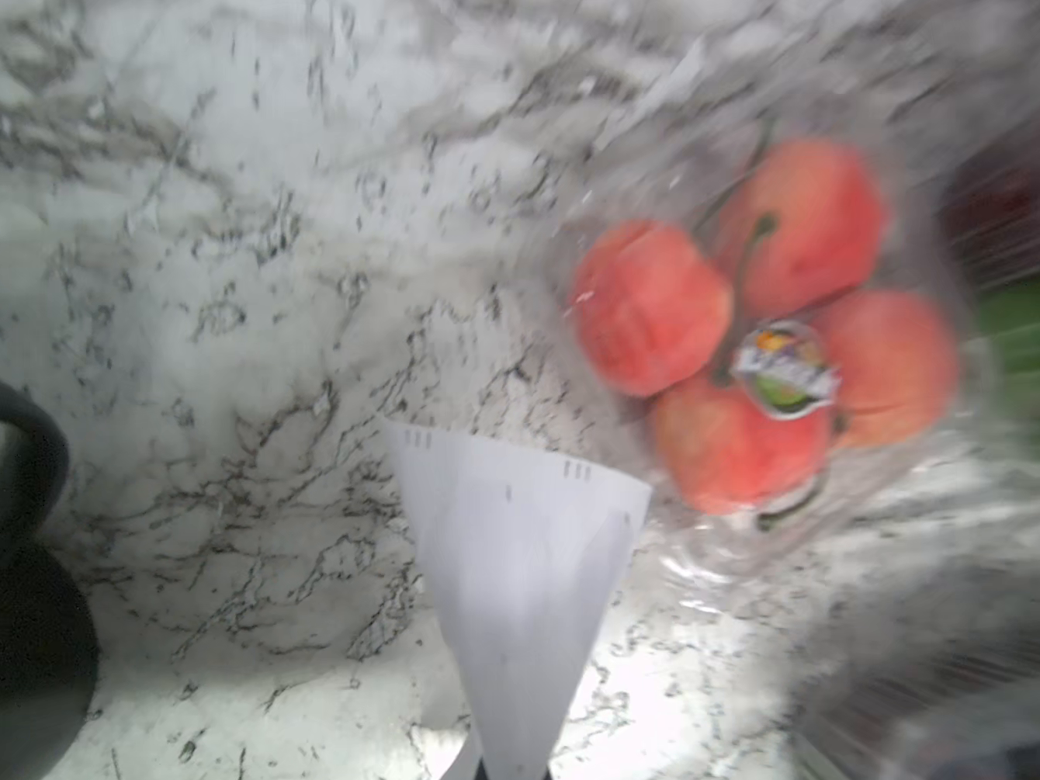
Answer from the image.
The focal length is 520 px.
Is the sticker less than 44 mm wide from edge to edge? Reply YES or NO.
YES.
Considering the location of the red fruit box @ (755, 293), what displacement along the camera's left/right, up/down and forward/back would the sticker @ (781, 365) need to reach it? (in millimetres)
Left: 4 mm, up: 17 mm, forward: 4 mm.
